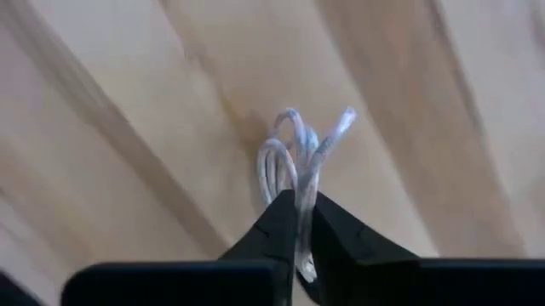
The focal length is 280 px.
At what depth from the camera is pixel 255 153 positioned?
0.129 meters

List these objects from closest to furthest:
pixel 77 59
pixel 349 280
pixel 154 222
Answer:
pixel 349 280, pixel 77 59, pixel 154 222

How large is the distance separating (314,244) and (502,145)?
11.7 centimetres

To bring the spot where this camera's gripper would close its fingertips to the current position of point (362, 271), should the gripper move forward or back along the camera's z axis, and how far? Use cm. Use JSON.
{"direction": "back", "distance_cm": 5.6}

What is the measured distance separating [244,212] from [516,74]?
143 millimetres

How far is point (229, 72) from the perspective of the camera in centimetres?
11.6

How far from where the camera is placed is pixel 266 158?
127 mm

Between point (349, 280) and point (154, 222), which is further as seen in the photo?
point (154, 222)

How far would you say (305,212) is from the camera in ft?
0.313

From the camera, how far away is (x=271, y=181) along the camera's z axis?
0.128 m

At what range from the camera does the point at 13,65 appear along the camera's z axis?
4.29 inches

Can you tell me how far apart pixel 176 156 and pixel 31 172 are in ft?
0.213

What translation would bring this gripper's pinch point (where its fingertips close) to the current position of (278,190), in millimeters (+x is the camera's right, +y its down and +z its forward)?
(-10, -2, 19)

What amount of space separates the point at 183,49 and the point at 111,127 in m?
0.047

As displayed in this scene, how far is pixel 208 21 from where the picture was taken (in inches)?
4.32

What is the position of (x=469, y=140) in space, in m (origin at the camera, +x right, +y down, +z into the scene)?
(0.095, -0.007, 0.135)

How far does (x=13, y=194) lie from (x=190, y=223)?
80 millimetres

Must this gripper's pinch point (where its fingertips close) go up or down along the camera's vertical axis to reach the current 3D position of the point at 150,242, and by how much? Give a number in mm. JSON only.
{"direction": "down", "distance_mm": 26}

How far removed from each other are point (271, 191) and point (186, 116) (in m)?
0.051

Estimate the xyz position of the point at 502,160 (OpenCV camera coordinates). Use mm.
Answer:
(115, 3, 140)

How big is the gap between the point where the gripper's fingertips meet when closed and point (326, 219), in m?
0.031

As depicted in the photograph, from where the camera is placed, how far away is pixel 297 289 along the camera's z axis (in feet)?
0.493

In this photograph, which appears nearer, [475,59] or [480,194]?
[475,59]

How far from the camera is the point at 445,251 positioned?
156mm

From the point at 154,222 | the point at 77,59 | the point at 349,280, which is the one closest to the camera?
the point at 349,280

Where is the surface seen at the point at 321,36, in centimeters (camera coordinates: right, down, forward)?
(1.8, -4.9, 11.5)

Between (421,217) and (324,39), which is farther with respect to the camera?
(421,217)
